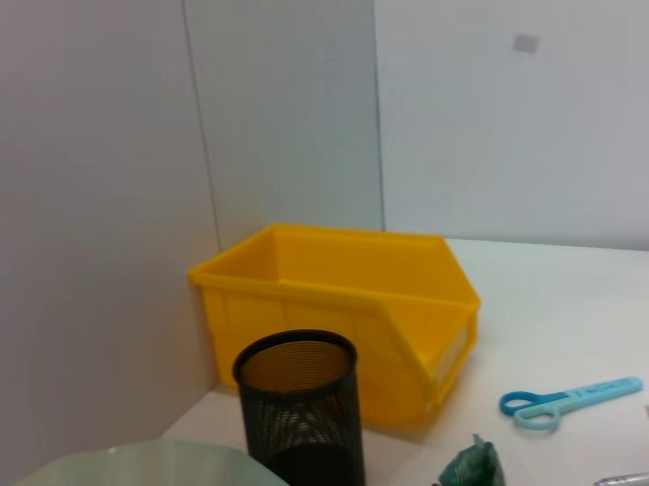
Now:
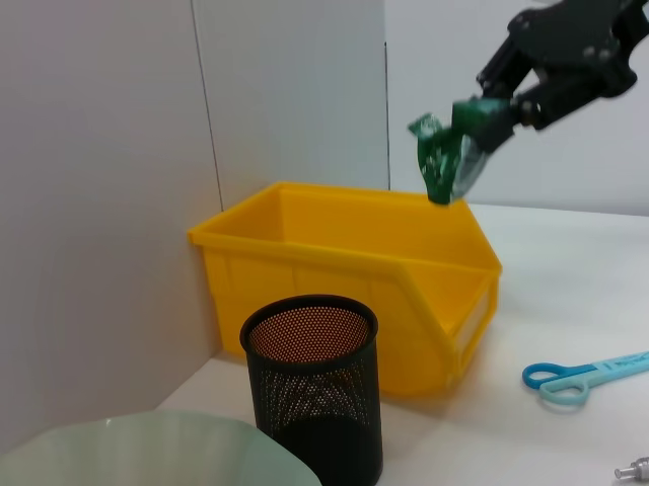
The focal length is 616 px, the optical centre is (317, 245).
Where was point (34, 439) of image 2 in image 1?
[46, 467]
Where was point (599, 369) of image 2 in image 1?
[571, 396]
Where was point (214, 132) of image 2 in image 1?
[211, 180]
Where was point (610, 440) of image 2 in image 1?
[578, 463]
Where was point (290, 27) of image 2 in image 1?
[281, 82]
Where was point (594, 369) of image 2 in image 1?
[566, 396]
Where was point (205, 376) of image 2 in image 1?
[203, 407]
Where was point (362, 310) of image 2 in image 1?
[344, 343]
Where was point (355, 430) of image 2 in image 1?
[338, 455]
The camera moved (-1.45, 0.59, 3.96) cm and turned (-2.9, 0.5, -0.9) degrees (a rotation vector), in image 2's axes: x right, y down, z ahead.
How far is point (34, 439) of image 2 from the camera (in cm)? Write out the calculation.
Match in image 1: (46, 467)
Lens distortion: small
Without the rotation = (46, 467) rotated by (2.9, -0.5, 0.9) degrees = (41, 429)
Parallax in y = 429 - 439 = -10 px
Pixels from centre = 429 - 245 = 184 px
Depth = (focal length * move down - pixels from centre * move ahead) / parallax = (616 * 0.59 - 184 * 3.96) / (-10) = (363.44 - 728.64) / (-10) = -365.2 / (-10) = 36.5 cm
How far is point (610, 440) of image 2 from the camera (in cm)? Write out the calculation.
Match in image 1: (578, 463)
Lens distortion: small
Without the rotation = (578, 463) rotated by (2.9, -0.5, 0.9) degrees = (564, 432)
Parallax in x = 564 - 610 = -46 px
Pixels from centre = 564 - 317 = 247 px
Depth = (focal length * move right - pixels from centre * move ahead) / parallax = (616 * (-1.45) - 247 * 3.96) / (-46) = (-893.2 - 978.12) / (-46) = -1871.32 / (-46) = 40.7 cm
